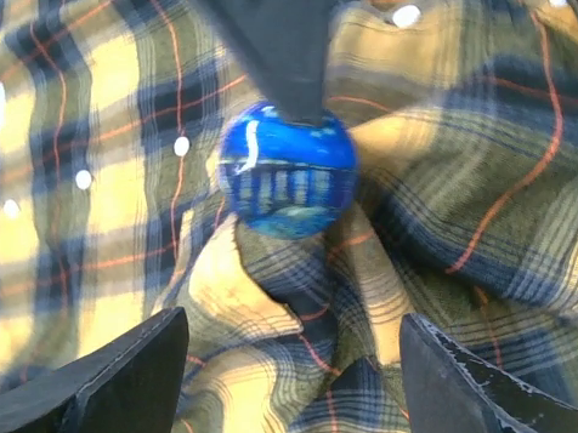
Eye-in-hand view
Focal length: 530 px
- true distance the brooch at x=288, y=170 to pixel x=106, y=79 (cm): 32.4
- depth to the brooch at x=288, y=170 (cm): 16.1
- pixel x=74, y=187 distance from lens (cm): 42.8
- pixel x=168, y=400 z distance from camera (cm): 13.0
- depth reading for pixel x=321, y=103 (cm): 15.9
